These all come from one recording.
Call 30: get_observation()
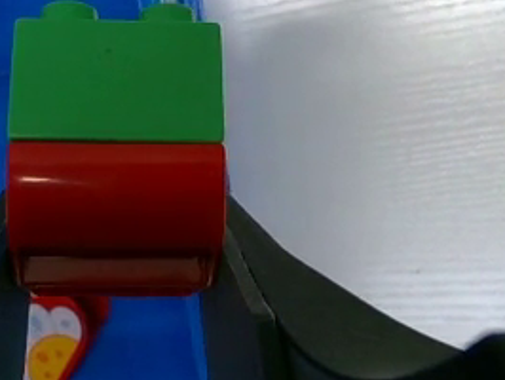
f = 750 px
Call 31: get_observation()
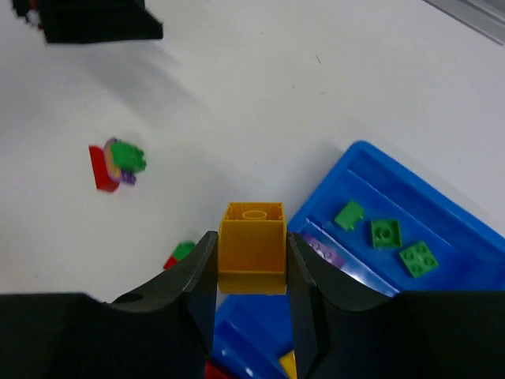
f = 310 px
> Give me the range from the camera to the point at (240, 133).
about 423 mm
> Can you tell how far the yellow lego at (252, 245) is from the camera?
about 139 mm
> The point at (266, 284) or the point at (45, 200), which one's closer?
the point at (266, 284)
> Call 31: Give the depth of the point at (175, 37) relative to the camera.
about 460 mm
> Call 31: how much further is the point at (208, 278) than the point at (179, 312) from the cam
about 38 mm
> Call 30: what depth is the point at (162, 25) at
about 110 mm
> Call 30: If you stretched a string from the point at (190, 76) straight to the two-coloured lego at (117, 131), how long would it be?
about 14 mm
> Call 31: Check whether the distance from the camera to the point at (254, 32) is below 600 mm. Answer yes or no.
yes
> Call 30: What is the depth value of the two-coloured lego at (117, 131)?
about 106 mm
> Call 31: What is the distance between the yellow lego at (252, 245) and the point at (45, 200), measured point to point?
about 429 mm
